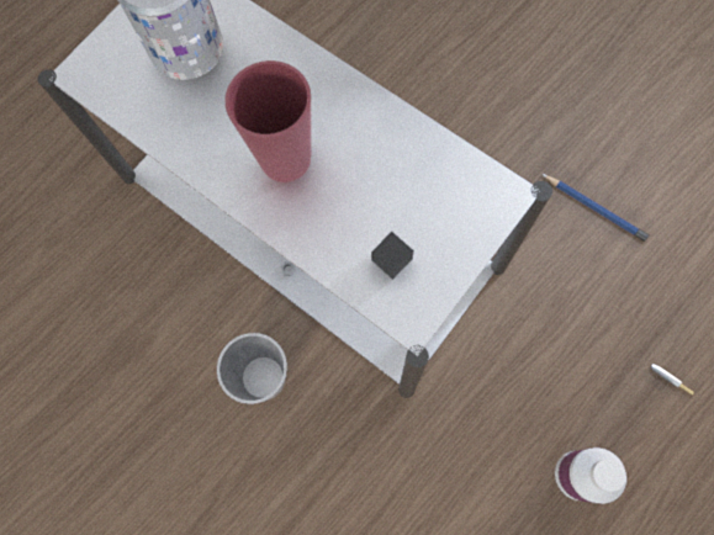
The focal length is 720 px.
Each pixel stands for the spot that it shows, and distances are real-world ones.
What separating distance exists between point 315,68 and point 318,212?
150 millimetres

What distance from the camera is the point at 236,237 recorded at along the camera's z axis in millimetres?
903

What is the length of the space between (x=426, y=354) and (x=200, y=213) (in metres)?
0.423

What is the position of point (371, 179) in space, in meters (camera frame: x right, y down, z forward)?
(0.014, -0.081, 0.657)

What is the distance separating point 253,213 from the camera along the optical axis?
0.651m

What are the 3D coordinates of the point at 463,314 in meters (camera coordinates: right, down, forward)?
(0.128, 0.057, 0.873)

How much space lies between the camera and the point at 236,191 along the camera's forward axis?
65.8 cm

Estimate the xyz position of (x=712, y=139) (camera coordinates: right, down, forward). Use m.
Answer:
(0.454, -0.163, 0.927)

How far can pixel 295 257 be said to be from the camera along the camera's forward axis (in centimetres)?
63.9

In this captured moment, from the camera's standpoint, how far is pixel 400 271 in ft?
2.067

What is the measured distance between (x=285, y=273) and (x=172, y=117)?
265mm

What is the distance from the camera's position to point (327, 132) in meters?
0.672

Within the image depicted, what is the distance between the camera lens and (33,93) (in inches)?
38.45

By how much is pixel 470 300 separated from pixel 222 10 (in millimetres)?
434

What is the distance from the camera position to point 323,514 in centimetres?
81.4

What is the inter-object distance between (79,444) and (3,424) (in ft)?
0.324

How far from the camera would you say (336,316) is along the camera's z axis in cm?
87.1

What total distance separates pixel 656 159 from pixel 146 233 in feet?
2.163
